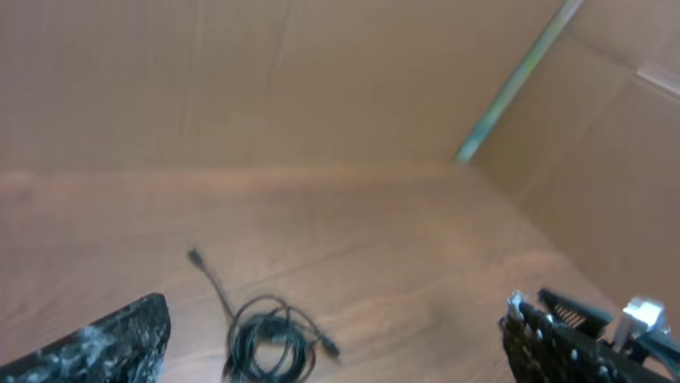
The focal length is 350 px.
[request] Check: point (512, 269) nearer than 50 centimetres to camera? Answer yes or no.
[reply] No.
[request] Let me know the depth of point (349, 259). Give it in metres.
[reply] About 0.646 metres from the camera.
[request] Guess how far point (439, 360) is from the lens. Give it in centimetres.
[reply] Estimated at 55.2 centimetres.
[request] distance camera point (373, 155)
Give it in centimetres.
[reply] Around 93.3 centimetres.
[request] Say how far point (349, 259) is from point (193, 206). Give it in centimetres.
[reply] The distance is about 29.6 centimetres.
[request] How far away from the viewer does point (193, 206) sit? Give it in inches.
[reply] About 24.1 inches.
